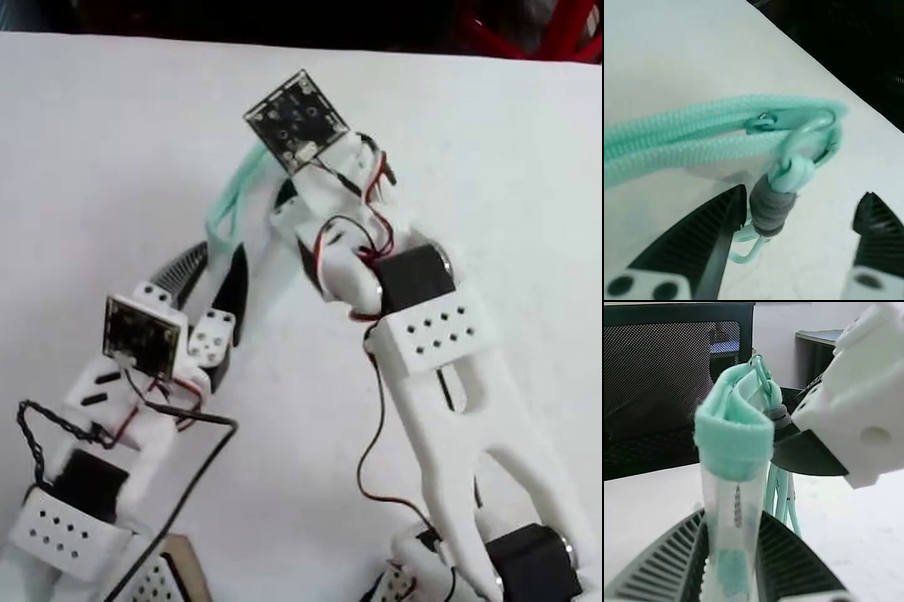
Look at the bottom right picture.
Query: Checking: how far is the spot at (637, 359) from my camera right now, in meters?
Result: 0.638 meters
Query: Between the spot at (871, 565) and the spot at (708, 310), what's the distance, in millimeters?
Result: 519 millimeters
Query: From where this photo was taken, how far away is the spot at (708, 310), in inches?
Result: 22.7 inches
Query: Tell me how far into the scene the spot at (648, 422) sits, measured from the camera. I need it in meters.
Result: 0.724 meters
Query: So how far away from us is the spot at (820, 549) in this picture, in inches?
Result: 12.4 inches
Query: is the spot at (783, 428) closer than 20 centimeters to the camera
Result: yes
